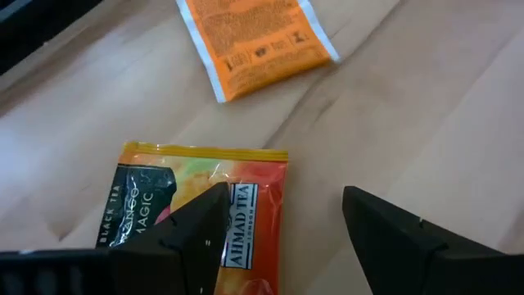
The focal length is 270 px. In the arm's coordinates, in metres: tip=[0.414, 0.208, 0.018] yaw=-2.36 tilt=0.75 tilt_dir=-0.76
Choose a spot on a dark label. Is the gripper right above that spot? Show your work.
Dark label: at (150, 193)
Going straight down, the gripper lands at: (288, 196)
Offset right in the picture ~ -0.057 m
Offset up in the picture ~ 0.000 m
Picture right, in the arm's axes = (cos(yaw), sin(yaw)) = (cos(-2.36), sin(-2.36)) = (-0.710, -0.704)
Picture up, in the arm's axes = (-sin(yaw), cos(yaw)) = (0.704, -0.710)
Move = offset right * picture right + offset up * picture up = -0.057 * (-0.710, -0.704) + 0.000 * (0.704, -0.710) = (0.040, 0.040) m
Goal = tip + move = (0.414, 0.208) + (0.040, 0.040) = (0.454, 0.248) m
Distance to move = sqrt(0.040**2 + 0.040**2) = 0.057 m
Lined up (within 0.02 m)? 0.057 >= 0.02, so no
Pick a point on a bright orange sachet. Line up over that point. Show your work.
Bright orange sachet: at (258, 41)
Going straight down, the gripper lands at: (288, 196)
Offset right in the picture ~ -0.013 m
Offset up in the picture ~ 0.071 m
Picture right, in the arm's axes = (cos(yaw), sin(yaw)) = (cos(-2.36), sin(-2.36)) = (-0.710, -0.704)
Picture up, in the arm's axes = (-sin(yaw), cos(yaw)) = (0.704, -0.710)
Move = offset right * picture right + offset up * picture up = -0.013 * (-0.710, -0.704) + 0.071 * (0.704, -0.710) = (0.059, -0.041) m
Goal = tip + move = (0.414, 0.208) + (0.059, -0.041) = (0.473, 0.167) m
Distance to move = sqrt(0.059**2 + (-0.041)**2) = 0.072 m
Lined up before the move (within 0.02 m)? 0.072 >= 0.02, so no
